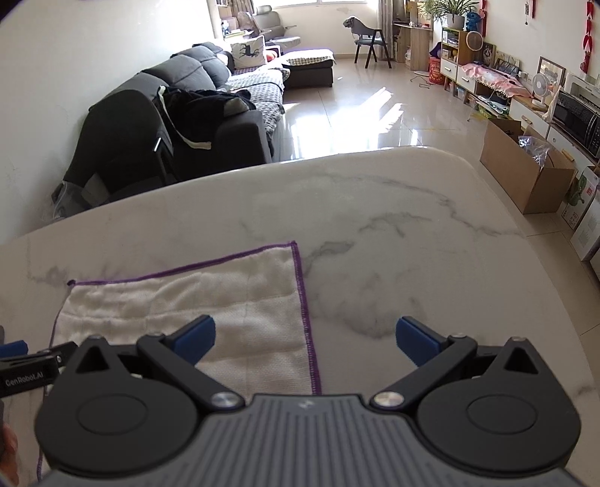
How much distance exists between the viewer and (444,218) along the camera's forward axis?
0.861 ft

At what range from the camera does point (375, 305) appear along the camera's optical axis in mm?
212

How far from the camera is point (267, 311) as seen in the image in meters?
0.219

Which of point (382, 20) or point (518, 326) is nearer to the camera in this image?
point (518, 326)

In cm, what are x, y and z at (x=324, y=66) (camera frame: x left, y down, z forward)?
(-16.1, -198.5, 254.0)

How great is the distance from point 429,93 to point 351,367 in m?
3.265

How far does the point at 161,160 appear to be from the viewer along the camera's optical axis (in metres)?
0.736

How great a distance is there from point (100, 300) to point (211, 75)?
7.591 feet

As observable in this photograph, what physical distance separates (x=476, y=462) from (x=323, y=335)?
0.172 metres

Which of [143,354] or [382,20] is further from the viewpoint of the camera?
[382,20]

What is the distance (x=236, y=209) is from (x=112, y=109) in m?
0.932

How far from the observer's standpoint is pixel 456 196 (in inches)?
11.11

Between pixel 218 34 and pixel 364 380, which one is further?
pixel 218 34

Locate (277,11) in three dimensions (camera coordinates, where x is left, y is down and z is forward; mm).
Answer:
(495, -3708, 3129)

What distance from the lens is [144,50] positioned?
1290mm

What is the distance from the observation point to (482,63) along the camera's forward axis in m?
1.972

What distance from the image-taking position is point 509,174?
4.280 feet

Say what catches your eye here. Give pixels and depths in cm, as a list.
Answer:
- cardboard box (525, 172): 115.7 cm
